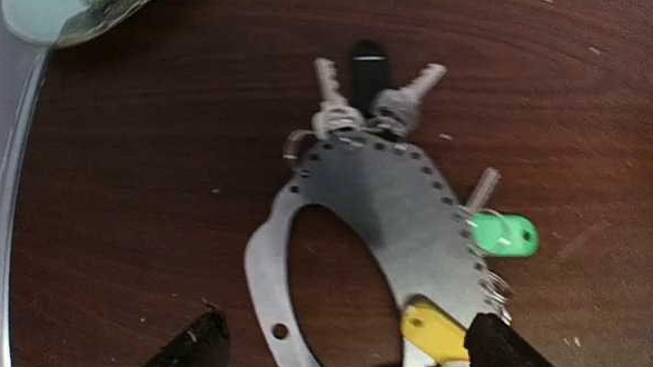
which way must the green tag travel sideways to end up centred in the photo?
left
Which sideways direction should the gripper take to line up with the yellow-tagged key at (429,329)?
right
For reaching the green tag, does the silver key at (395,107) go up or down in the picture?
down
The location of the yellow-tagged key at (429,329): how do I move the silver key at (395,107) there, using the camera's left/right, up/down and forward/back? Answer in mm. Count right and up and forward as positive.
[14, -111, -41]
